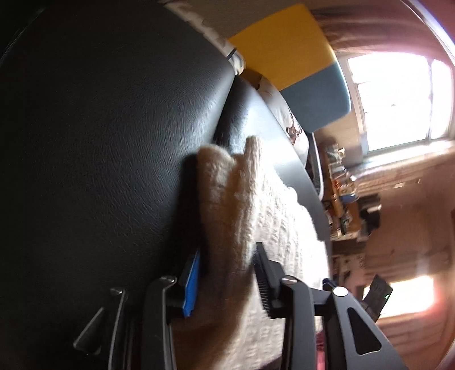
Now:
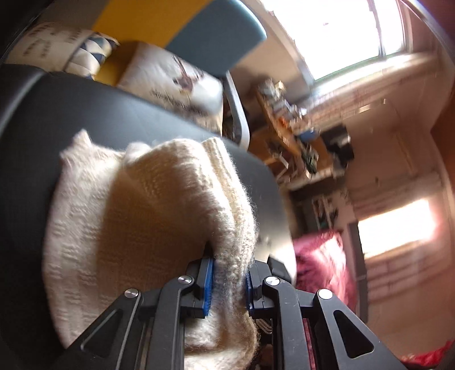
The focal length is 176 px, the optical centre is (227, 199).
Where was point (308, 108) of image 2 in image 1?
[358, 176]
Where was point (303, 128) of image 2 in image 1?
[348, 192]
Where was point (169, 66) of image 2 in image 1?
[286, 115]
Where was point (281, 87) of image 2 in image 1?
[343, 153]
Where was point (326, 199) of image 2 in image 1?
[344, 260]
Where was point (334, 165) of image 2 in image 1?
[361, 230]
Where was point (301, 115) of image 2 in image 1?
[351, 181]
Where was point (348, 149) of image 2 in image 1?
[376, 217]
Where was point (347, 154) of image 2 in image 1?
[374, 223]
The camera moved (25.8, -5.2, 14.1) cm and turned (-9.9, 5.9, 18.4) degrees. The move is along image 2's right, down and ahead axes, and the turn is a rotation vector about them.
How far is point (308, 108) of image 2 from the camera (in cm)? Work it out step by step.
In image 1: (358, 176)
Lens distortion: too large to triangulate
Depth by eye ≈ 119.5 cm
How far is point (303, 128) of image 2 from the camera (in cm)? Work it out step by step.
In image 1: (348, 192)
Lens distortion: too large to triangulate
Depth by eye ≈ 128.4 cm
